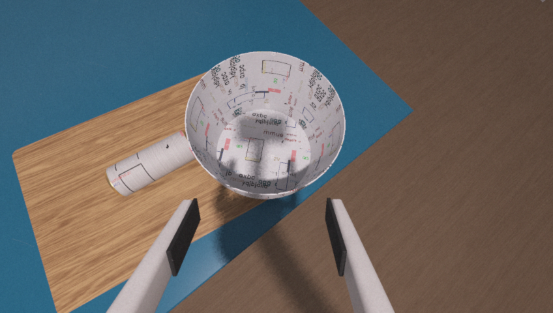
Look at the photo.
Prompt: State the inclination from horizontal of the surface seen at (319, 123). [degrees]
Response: 80°

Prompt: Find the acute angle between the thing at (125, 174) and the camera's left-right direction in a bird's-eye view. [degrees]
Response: 33°

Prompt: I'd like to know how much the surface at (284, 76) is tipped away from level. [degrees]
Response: 83°

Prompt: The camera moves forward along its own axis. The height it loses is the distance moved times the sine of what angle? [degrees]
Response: 70°

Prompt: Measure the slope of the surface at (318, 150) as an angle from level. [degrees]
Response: 79°

